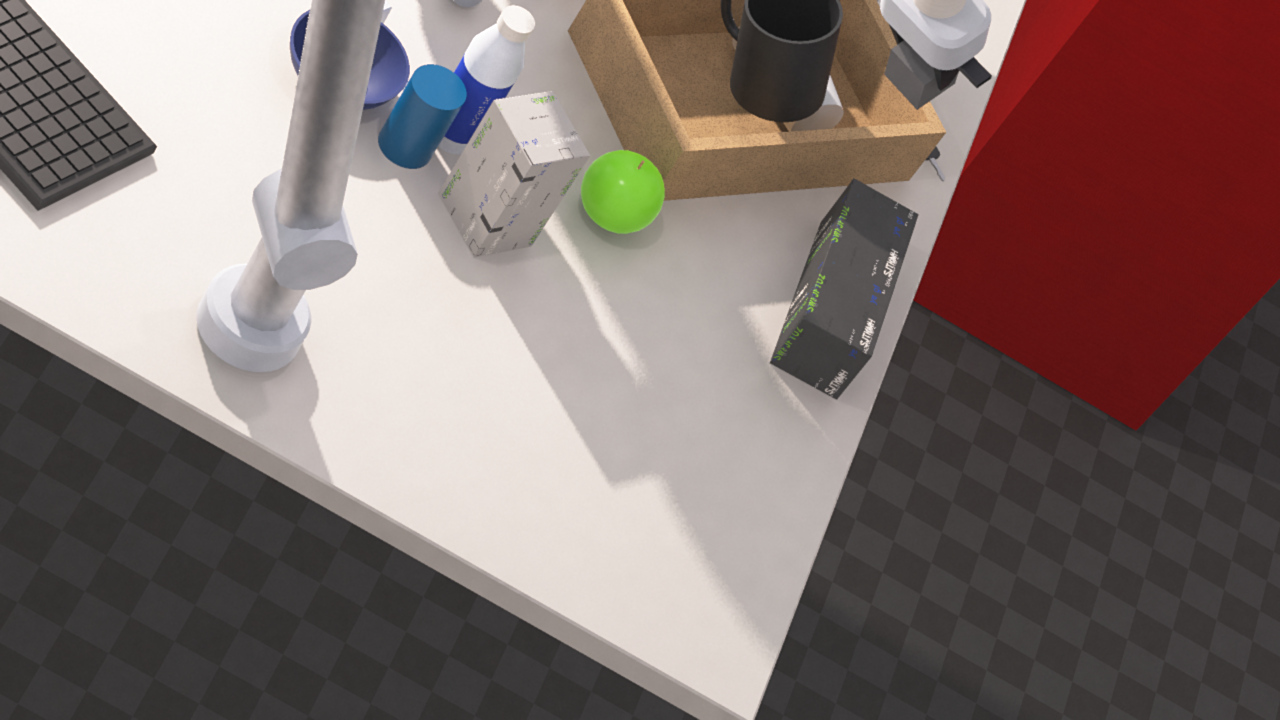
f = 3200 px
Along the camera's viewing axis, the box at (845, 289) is 9.3 ft out.
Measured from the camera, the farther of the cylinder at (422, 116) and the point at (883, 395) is the point at (883, 395).
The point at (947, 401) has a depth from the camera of 14.0 ft.
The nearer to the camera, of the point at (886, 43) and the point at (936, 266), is the point at (886, 43).
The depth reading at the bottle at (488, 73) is 9.0 ft.
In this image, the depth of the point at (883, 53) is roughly 10.0 ft.
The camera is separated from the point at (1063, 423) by 14.3 ft.
